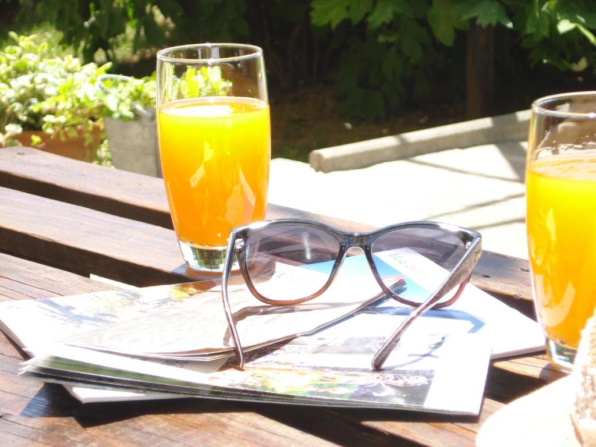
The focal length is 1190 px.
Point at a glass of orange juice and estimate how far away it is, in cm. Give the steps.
Position in the image: (213, 144)
Edge pixels: (213, 43), (213, 270)
Apparent span = 270 − 43 = 227 px
True span ≈ 14.3 cm
Depth = focal length × true span ÷ apparent span = 1190 × 14.3 ÷ 227 = 75.0 cm
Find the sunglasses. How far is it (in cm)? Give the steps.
Position in the image: (327, 256)
Edge pixels: (223, 267), (475, 262)
Apparent span = √((475 − 223)² + (267 − 262)²) = 252 px
True span ≈ 14.7 cm
Depth = focal length × true span ÷ apparent span = 1190 × 14.7 ÷ 252 = 69.4 cm
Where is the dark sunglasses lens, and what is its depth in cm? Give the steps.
Position in the image: (290, 262)
Edge pixels: (247, 268), (338, 252)
Apparent span = √((338 − 247)² + (268 − 252)²) = 92 px
True span ≈ 5.5 cm
Depth = focal length × true span ÷ apparent span = 1190 × 5.5 ÷ 92 = 71.1 cm
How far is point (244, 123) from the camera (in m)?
0.741
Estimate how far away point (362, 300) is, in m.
0.677
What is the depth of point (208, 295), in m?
0.686
